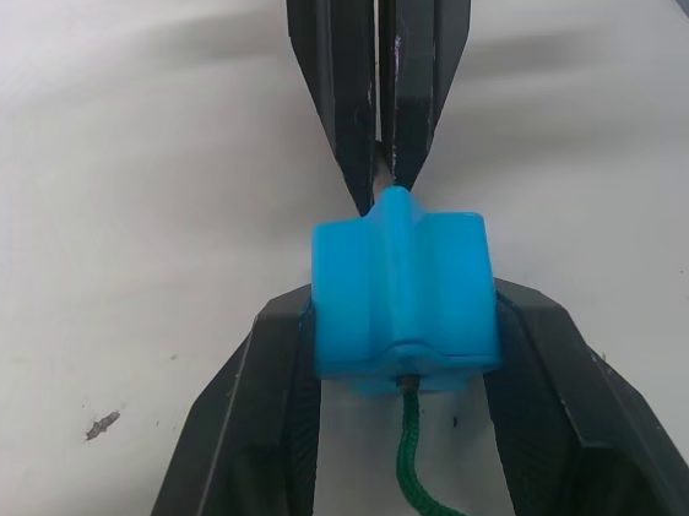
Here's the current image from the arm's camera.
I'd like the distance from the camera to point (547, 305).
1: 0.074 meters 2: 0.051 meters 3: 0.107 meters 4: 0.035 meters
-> 1: 0.074 meters
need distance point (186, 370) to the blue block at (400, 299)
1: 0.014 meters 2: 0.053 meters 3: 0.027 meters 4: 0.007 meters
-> 2: 0.053 meters
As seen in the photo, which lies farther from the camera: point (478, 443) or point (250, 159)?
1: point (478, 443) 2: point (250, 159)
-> 2: point (250, 159)
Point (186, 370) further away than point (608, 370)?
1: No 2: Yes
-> 2: Yes
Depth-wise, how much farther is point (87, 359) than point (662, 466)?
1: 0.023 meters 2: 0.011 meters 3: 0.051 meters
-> 3: 0.051 meters
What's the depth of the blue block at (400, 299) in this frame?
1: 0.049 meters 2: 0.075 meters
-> 2: 0.075 meters
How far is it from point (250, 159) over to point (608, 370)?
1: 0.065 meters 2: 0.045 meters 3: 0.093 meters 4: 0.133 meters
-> 3: 0.093 meters
